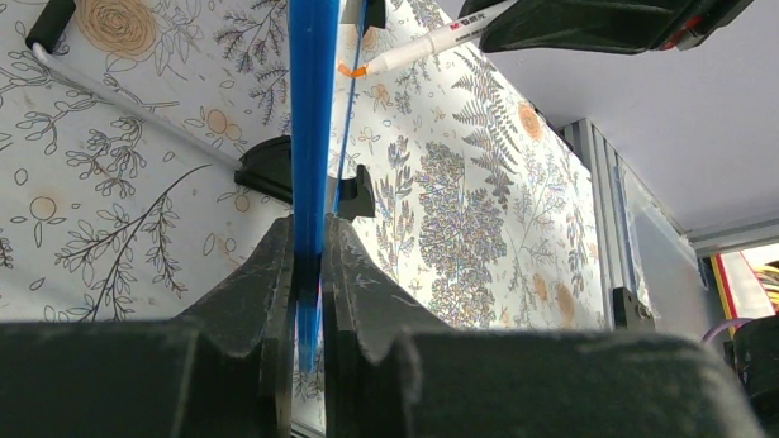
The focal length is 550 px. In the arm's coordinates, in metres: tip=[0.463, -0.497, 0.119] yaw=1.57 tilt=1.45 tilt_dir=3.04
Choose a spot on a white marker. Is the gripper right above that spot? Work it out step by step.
White marker: at (464, 31)
Where the gripper would land: (155, 308)
Gap right in the image ≈ 0.060 m
Gap up in the image ≈ 0.099 m
Image right, in the arm's axes = (cos(yaw), sin(yaw)) = (cos(1.57), sin(1.57)) = (0.001, 1.000)
Image up, in the arm's axes = (-sin(yaw), cos(yaw)) = (-1.000, 0.001)
Move = gap right · image right + gap up · image up = 0.060 · (0.001, 1.000) + 0.099 · (-1.000, 0.001) = (-0.099, 0.060) m
Target = tip + move = (0.463, -0.497) + (-0.099, 0.060) = (0.364, -0.437) m
Distance to move = √((-0.099)² + 0.060²) = 0.116 m
Lined up (within 0.02 m)? 0.116 ≥ 0.02, so no
